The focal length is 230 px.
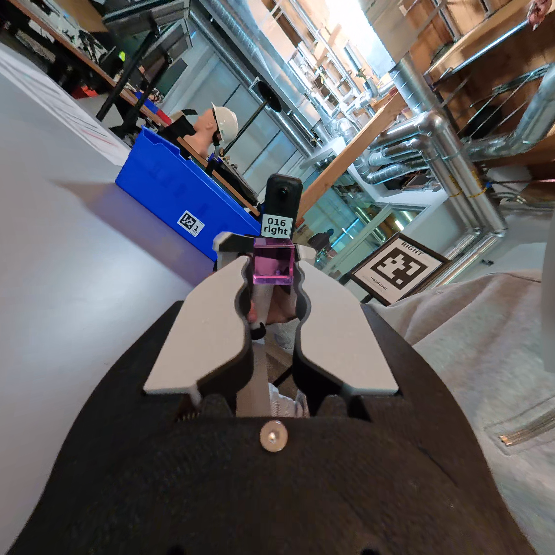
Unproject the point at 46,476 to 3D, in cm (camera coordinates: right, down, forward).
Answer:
(-9.7, 8.3, 9.7)

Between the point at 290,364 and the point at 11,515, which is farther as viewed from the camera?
the point at 290,364

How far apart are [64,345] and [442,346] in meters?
0.39

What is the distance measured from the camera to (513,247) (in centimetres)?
255.4

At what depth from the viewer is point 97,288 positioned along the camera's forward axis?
0.19 metres

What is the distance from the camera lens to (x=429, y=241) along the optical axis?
3.09 metres

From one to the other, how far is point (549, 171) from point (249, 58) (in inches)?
203.79

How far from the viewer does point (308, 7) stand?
3389 millimetres

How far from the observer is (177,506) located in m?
0.04

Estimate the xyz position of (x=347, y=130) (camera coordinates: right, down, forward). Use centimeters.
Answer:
(112.2, -236.7, 375.7)

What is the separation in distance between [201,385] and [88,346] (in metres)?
0.14

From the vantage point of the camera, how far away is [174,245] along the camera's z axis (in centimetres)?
37.5

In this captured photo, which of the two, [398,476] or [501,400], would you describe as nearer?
[398,476]

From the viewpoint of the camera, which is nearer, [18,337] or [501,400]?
[18,337]

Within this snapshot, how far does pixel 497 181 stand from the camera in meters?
2.59

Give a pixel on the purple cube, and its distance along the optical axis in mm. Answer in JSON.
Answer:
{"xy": [273, 264], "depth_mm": 143}

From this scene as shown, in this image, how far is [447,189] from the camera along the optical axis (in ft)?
8.77

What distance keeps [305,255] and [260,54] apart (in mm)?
5898
